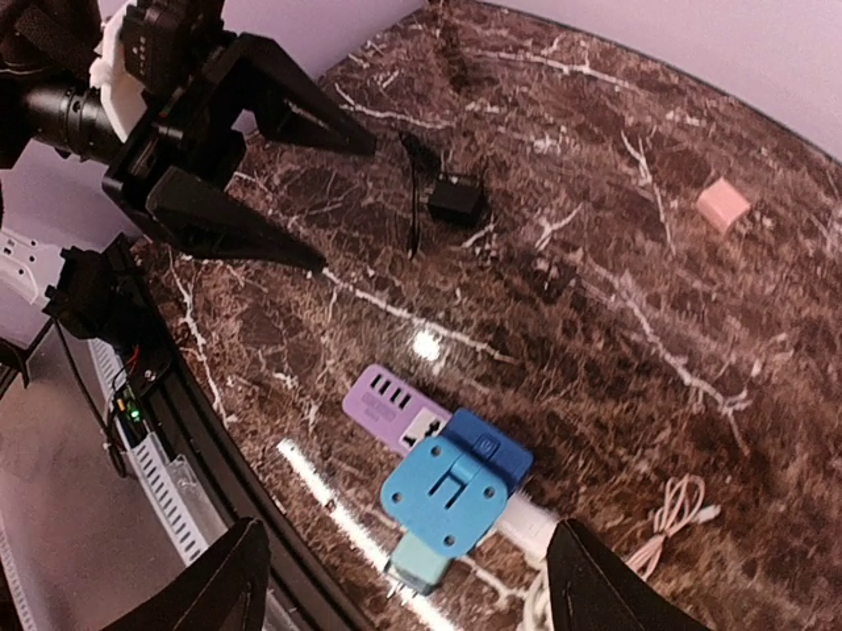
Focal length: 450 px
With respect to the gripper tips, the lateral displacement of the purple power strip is 23 mm to the left.
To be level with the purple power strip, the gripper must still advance 234 mm.
